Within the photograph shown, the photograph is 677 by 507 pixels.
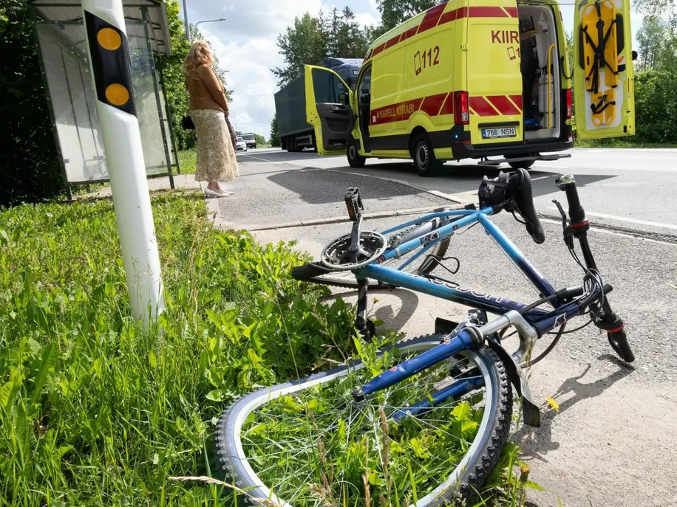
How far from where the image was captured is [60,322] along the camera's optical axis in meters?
2.50

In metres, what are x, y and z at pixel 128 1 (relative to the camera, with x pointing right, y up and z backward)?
(-3.10, 3.79, -8.23)

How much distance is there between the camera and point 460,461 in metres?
1.49

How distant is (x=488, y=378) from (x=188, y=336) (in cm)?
128

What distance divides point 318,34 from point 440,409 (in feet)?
212

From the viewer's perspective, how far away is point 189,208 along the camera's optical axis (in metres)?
6.25

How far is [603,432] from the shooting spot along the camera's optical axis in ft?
6.36

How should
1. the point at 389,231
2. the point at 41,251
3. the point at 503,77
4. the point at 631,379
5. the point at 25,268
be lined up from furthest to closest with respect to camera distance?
the point at 503,77 → the point at 41,251 → the point at 25,268 → the point at 389,231 → the point at 631,379

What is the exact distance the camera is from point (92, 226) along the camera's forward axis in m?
5.35

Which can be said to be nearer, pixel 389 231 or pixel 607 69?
pixel 389 231

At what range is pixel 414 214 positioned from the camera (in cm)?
604

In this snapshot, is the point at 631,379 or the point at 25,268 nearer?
the point at 631,379

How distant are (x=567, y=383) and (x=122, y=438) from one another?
1777 mm

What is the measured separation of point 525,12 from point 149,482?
32.4ft

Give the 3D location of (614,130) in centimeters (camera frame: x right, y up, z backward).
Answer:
(492, 220, -892)

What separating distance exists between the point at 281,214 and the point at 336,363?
14.7 ft

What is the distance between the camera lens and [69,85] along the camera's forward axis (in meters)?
8.64

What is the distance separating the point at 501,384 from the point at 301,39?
67.2 m

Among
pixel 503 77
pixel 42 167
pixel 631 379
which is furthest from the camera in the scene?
pixel 42 167

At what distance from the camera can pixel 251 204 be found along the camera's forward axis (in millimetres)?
7654

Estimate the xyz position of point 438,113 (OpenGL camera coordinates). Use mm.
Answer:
(1745, 2431, -8972)

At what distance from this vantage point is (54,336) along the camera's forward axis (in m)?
2.41
